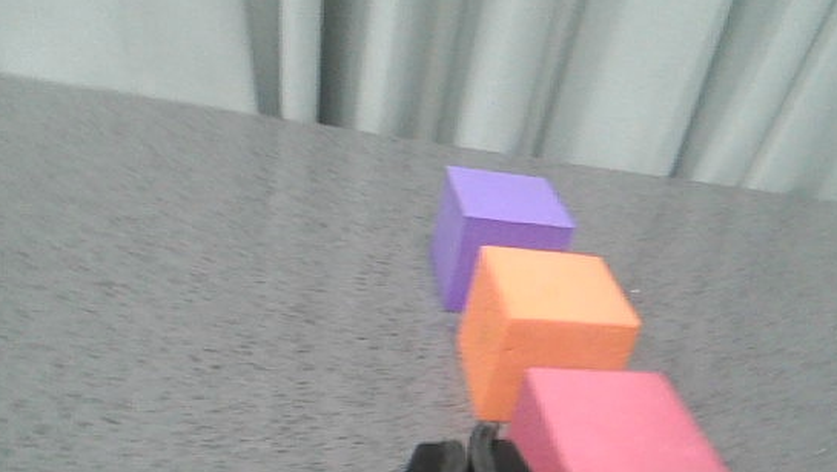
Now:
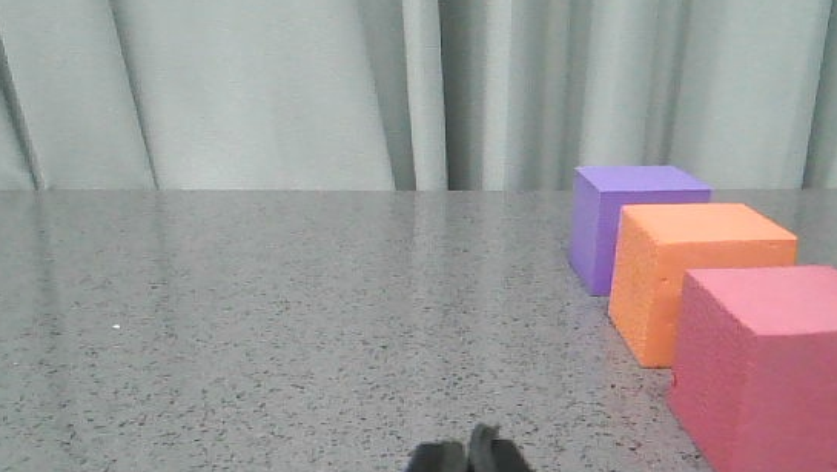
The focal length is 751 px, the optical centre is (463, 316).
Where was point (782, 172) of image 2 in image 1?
[654, 158]
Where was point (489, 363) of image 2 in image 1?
[326, 401]
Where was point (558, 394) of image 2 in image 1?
[390, 453]
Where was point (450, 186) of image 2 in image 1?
[320, 114]
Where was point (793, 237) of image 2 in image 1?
[634, 322]
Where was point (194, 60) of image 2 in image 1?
out of view
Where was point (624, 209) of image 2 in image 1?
[482, 251]
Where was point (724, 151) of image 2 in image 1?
[604, 127]
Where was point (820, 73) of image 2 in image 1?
[709, 65]
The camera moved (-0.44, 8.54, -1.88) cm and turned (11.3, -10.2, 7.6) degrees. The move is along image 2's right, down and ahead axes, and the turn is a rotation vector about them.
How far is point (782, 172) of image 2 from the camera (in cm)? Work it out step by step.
Match in image 1: (654, 158)
Lens distortion: small
Corrected for the turn = (654, 158) rotated by (-11.3, 10.2, -7.6) degrees = (783, 270)
Parallax in y = 270 - 172 = 98 px
Pixels from centre = 270 - 316 = -46 px
Depth = (focal length × move down - pixels from centre × move ahead) / parallax = (751 × 8.54 - (-46) × (-1.88)) / 98 = (6413.54 - 86.48) / 98 = 6327.06 / 98 = 64.6 cm
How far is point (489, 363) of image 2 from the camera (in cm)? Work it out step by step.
Match in image 1: (326, 401)
Lens distortion: small
Corrected for the turn = (326, 401) rotated by (-11.3, 10.2, -7.6) degrees = (481, 563)
Parallax in y = 563 - 363 = 200 px
Pixels from centre = 563 - 316 = 247 px
Depth = (focal length × move down - pixels from centre × move ahead) / parallax = (751 × 8.54 - 247 × (-1.88)) / 200 = (6413.54 - (-464.36)) / 200 = 6877.9 / 200 = 34.4 cm
